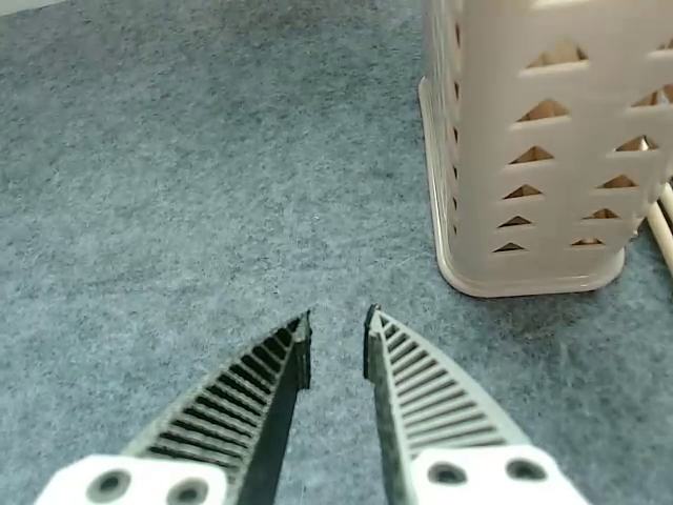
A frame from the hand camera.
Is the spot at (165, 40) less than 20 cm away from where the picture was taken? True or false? false
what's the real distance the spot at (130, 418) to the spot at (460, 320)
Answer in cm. Around 13.8 cm.
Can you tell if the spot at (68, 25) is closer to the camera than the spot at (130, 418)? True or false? false
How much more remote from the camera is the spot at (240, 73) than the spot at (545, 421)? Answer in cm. About 13.9 cm further away.
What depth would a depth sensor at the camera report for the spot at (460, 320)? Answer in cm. That's 18.9 cm.
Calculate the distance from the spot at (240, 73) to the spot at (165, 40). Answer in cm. Around 7.9 cm.
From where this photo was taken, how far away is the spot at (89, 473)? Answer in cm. Depth: 7.3 cm.
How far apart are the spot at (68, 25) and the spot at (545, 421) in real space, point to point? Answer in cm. About 42.6 cm apart.
